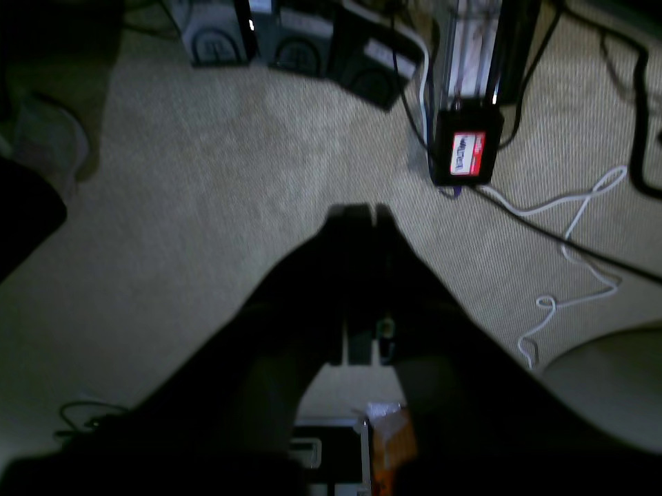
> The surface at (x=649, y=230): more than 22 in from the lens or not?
yes
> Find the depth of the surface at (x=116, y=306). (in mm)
1004 mm
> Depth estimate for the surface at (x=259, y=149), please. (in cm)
69.2 cm
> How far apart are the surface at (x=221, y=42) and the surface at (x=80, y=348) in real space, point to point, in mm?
1010 mm
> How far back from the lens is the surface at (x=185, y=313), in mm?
1008 mm
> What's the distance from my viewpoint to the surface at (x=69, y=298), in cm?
99.3 cm
